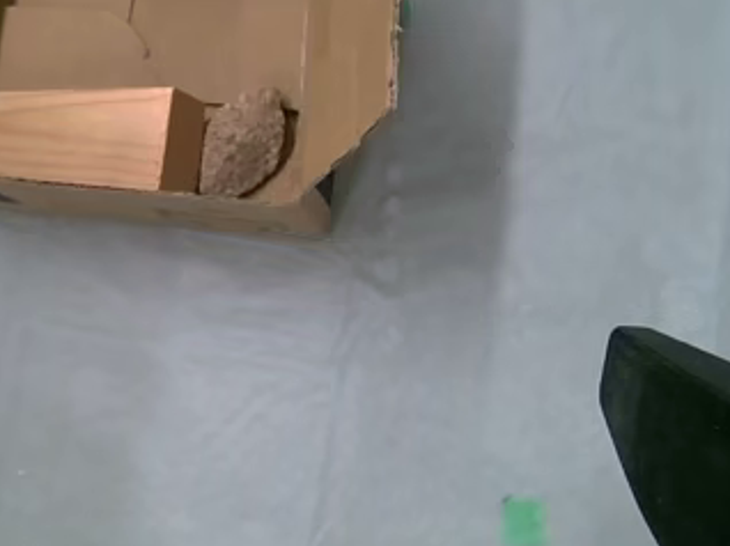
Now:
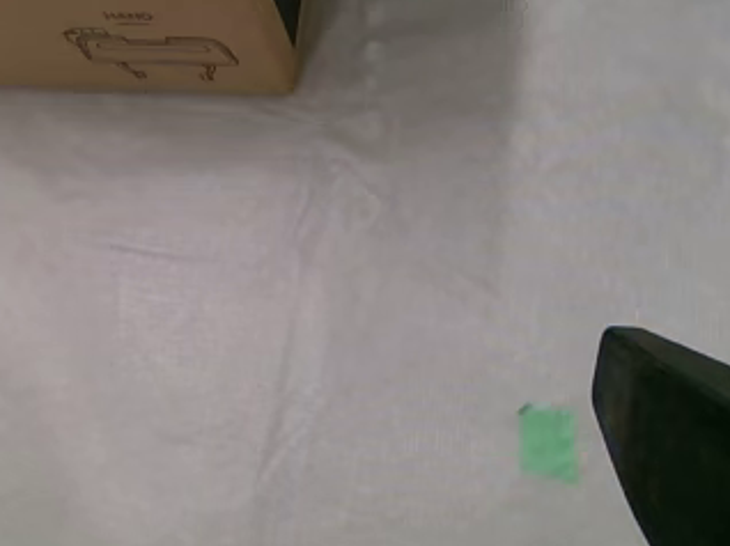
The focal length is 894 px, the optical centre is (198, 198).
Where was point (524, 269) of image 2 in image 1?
[508, 391]
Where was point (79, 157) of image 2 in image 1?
[154, 282]
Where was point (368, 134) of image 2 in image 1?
[388, 275]
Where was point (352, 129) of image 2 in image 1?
[376, 270]
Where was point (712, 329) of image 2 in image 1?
hidden
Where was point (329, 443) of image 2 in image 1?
[361, 521]
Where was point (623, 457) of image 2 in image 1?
on the gripper
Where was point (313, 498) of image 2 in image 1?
out of view
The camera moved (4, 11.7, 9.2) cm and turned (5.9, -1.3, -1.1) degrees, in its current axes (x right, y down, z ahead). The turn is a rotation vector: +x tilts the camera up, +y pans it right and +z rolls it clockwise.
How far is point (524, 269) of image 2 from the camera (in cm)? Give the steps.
Match in image 1: (508, 391)
Lens distortion: small
Corrected for the turn = (508, 391) rotated by (-5.9, 1.3, 1.1) degrees = (535, 498)
Disparity in y = 498 - 269 = 229 px
Pixels from centre = 498 - 198 = 300 px
Depth = (focal length * move down - pixels from centre * move ahead) / disparity = (894 * 11.7 - 300 * 9.2) / 229 = (10459.8 - 2760) / 229 = 7699.8 / 229 = 33.6 cm
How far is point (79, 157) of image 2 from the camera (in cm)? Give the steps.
Match in image 1: (154, 282)
Lens distortion: small
Corrected for the turn = (154, 282) rotated by (-5.9, 1.3, 1.1) degrees = (171, 375)
Disparity in y = 375 - 157 = 218 px
Pixels from centre = 375 - 198 = 177 px
Depth = (focal length * move down - pixels from centre * move ahead) / disparity = (894 * 11.7 - 177 * 9.2) / 218 = (10459.8 - 1628.4) / 218 = 8831.4 / 218 = 40.5 cm
